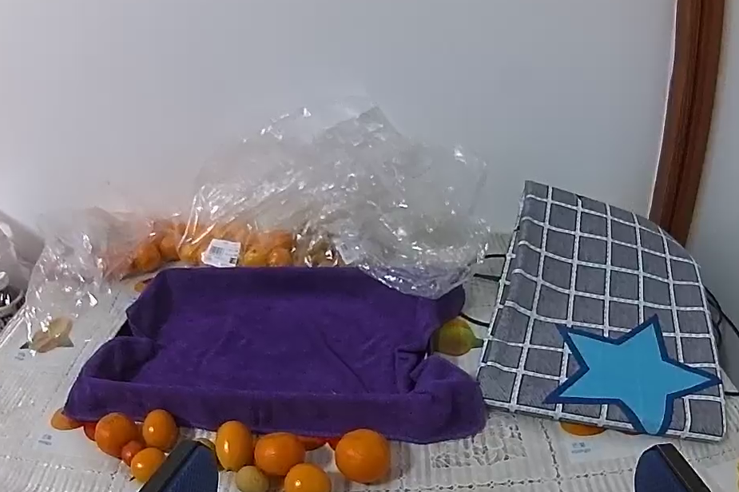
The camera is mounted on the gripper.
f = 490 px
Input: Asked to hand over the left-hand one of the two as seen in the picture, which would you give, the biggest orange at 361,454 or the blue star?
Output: The biggest orange.
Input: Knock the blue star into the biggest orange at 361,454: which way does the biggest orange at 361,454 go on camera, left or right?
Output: Left.
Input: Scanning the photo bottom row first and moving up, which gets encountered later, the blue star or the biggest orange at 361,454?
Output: The blue star.
